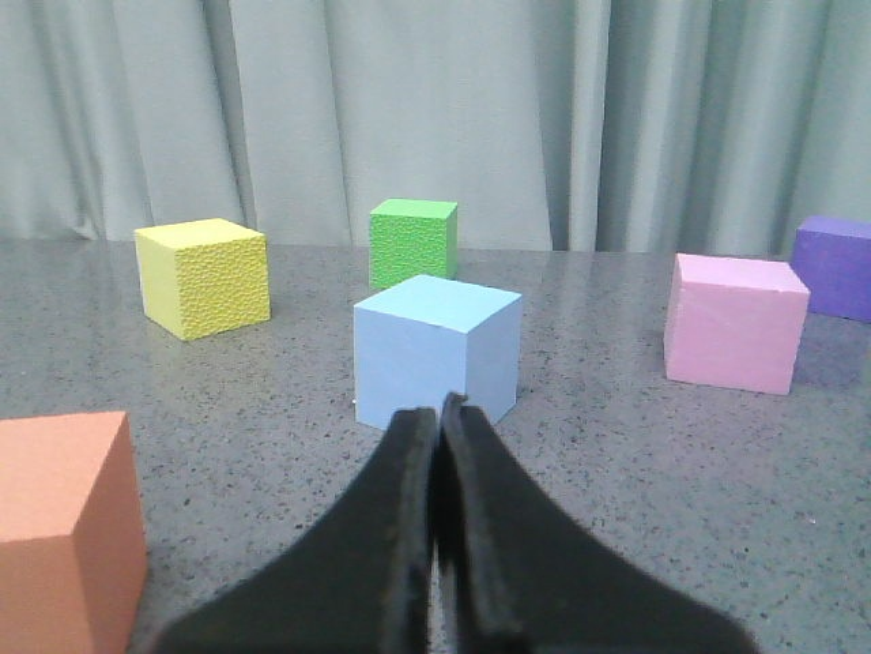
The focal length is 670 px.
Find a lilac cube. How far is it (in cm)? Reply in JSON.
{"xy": [833, 245], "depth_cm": 47.4}
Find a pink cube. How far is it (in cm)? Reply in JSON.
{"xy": [736, 309], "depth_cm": 35.5}
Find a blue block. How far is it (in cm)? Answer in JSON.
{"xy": [433, 337], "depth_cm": 28.9}
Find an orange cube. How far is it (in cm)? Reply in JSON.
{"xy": [71, 511], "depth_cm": 16.2}
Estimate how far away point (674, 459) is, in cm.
30.1
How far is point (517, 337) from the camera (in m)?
0.330
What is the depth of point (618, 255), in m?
0.631
